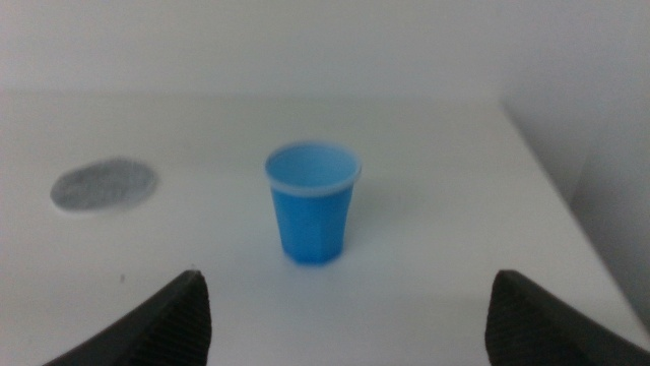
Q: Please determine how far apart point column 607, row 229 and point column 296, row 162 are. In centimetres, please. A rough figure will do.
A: about 47 cm
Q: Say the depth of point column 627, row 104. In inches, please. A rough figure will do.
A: about 23 in
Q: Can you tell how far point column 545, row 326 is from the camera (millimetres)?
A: about 91 mm
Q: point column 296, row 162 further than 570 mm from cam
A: no
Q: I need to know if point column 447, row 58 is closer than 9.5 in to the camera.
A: no
